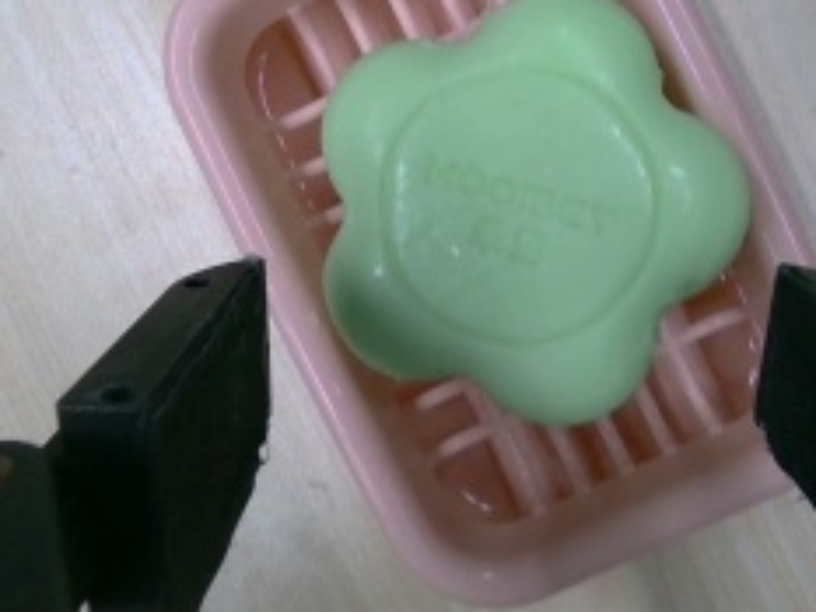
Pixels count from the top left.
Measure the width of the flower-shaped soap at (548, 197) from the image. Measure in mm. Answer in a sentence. To fit around the flower-shaped soap at (548, 197), the fingers should spread 57 mm.
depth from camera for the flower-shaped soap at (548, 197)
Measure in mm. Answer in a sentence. Seen from the camera, the flower-shaped soap at (548, 197) lies at a depth of 105 mm.
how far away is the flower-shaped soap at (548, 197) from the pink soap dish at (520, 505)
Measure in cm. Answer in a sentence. The distance from the pink soap dish at (520, 505) to the flower-shaped soap at (548, 197) is 6.4 cm.
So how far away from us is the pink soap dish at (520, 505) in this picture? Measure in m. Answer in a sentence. The z-distance from the camera to the pink soap dish at (520, 505) is 0.139 m.
